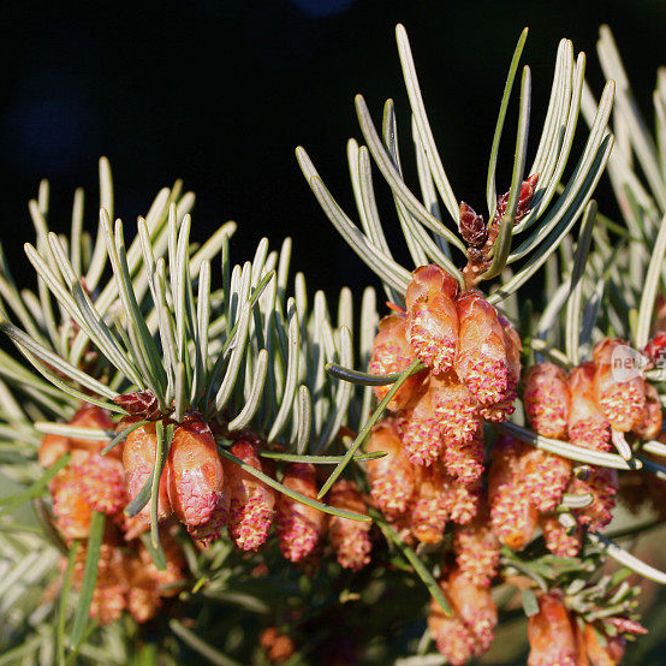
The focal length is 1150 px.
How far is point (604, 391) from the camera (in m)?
0.106
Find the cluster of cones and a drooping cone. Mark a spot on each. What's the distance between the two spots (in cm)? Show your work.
Cluster of cones: pixel (457, 446), depth ≈ 10.1 cm
Drooping cone: pixel (248, 497), depth ≈ 10.2 cm
Gap in the image plane ≈ 1.9 cm
Depth gap = 10.2 − 10.1 = 0.1 cm
Distance = √(gap in the image plane² + depth gap²) = √(1.9² + 0.1²) = 1.9 cm
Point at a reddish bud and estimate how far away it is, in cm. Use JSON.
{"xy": [481, 350], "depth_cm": 9.7}
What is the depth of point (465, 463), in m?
0.101
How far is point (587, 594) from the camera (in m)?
0.112
